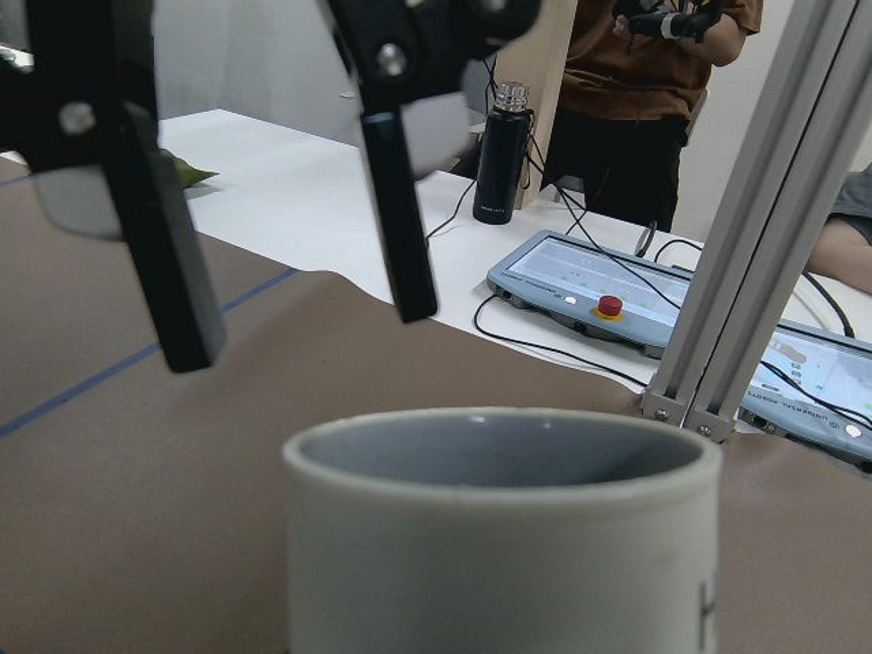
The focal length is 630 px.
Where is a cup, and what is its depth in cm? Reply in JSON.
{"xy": [453, 530], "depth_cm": 8.8}
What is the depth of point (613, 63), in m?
1.37
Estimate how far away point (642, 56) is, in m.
1.36
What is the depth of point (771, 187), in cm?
39.0
